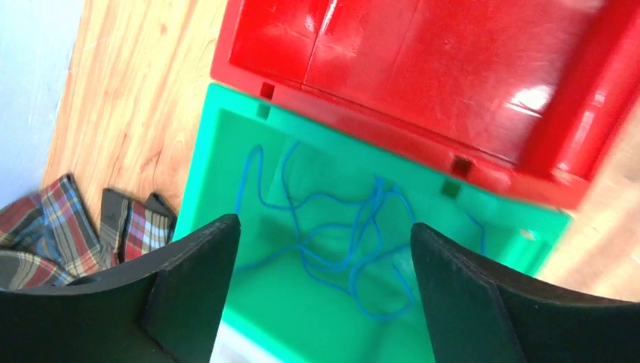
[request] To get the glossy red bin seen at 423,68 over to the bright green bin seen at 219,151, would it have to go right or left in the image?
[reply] Left
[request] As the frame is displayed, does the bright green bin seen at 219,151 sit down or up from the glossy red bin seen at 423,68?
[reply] Down
